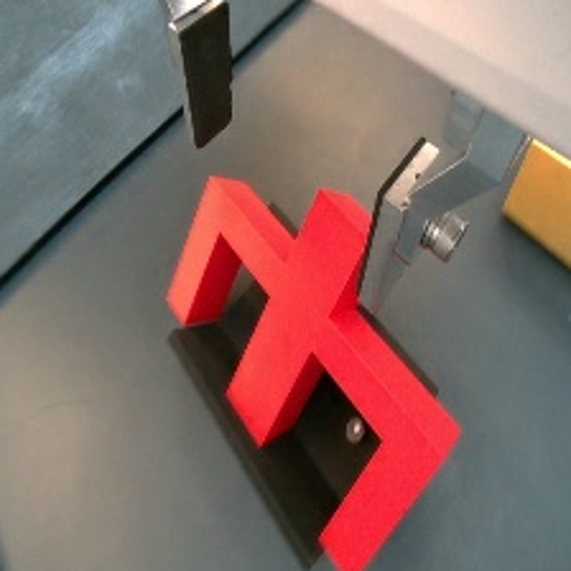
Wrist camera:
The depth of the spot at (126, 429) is 25.1 cm.
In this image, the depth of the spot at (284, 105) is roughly 33.1 cm.
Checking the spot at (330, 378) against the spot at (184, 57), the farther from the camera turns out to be the spot at (330, 378).
